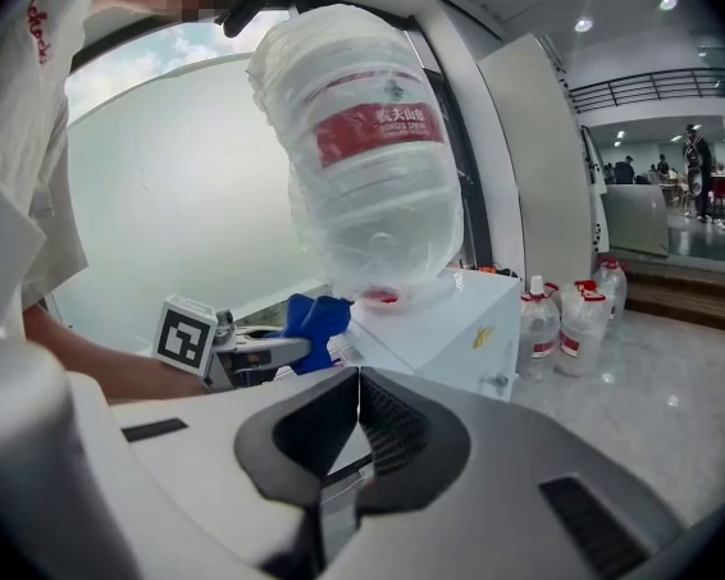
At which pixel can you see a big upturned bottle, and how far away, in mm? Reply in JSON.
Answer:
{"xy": [365, 156], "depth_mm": 181}

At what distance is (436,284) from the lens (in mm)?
289

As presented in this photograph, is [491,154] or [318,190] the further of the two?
[491,154]

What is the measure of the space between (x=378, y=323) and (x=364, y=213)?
0.522 ft

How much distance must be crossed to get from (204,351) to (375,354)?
0.195 m

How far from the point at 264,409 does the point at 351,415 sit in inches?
2.20

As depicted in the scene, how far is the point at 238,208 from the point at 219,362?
0.699 metres

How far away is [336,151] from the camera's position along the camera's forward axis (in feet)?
0.604

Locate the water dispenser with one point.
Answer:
(448,323)

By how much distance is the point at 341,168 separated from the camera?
0.191m

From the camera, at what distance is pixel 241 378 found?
220 mm

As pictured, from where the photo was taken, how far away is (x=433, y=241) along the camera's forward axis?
0.226 metres

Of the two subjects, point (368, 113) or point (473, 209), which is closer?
point (368, 113)

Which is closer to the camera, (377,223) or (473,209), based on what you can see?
(377,223)

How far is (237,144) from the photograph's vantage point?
1.906 feet

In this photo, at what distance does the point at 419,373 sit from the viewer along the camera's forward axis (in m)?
0.191

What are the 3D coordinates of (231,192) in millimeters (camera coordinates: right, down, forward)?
(-520, -376, 622)

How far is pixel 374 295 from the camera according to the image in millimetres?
261

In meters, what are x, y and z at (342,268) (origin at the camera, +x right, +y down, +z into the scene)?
(-0.026, -0.028, 0.245)
